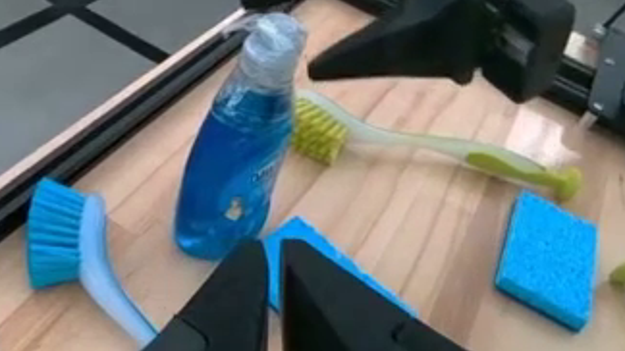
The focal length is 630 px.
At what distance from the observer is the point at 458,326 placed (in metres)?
0.43

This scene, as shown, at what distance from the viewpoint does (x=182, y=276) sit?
39.0 centimetres

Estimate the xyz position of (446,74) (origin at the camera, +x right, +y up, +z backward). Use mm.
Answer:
(64, 50, -320)

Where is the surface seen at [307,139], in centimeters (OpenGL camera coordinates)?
(-0.6, 2.8, -50.0)

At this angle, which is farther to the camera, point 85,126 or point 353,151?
point 353,151

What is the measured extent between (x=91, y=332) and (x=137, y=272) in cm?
5.0

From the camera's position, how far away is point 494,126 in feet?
2.02

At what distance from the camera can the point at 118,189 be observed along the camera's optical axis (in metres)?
0.42

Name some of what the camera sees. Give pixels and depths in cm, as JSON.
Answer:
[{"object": "blue brush", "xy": [70, 245], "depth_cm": 34.8}]

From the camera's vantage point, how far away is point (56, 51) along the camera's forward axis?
5.964ft

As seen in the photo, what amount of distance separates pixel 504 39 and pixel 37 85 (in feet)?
5.42

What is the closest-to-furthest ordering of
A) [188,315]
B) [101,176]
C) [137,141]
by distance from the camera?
[188,315] < [101,176] < [137,141]

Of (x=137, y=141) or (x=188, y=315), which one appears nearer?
(x=188, y=315)

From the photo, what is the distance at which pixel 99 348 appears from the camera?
13.34 inches

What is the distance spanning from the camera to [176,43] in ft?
6.64

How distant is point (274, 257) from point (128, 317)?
10.3 centimetres

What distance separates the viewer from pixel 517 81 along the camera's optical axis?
0.30 meters

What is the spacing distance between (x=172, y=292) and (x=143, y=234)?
0.155 feet
